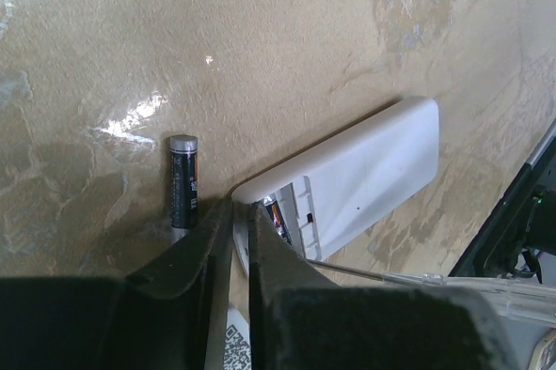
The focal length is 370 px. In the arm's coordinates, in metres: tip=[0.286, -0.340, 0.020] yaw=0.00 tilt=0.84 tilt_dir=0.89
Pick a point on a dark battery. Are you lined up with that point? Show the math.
Dark battery: pixel (184, 182)
Spot straight below the gripper: (240, 208)
Offset right in the image ≈ -0.023 m
Offset up in the image ≈ 0.015 m
Image right, in the arm's axes = (cos(yaw), sin(yaw)) = (cos(0.00), sin(0.00)) = (1.000, 0.000)
Image up, in the arm's axes = (-sin(yaw), cos(yaw)) = (0.000, 1.000)
Move = offset right * image right + offset up * image up = -0.023 * (1.000, 0.000) + 0.015 * (0.000, 1.000) = (-0.023, 0.015) m
Goal = tip + move = (0.286, -0.340) + (-0.023, 0.015) = (0.263, -0.325) m
Distance to move = sqrt((-0.023)^2 + 0.015^2) = 0.027 m
Lined up (within 0.02 m)? 0.027 >= 0.02, so no
